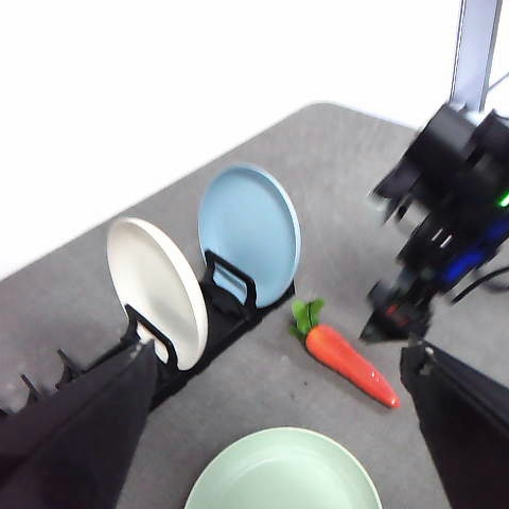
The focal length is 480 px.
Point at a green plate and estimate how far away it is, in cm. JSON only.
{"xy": [282, 476], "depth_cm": 52.8}
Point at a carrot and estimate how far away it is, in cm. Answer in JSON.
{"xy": [349, 363], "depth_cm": 60.7}
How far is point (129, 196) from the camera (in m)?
0.947
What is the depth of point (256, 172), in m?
0.656
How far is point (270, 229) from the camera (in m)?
0.678
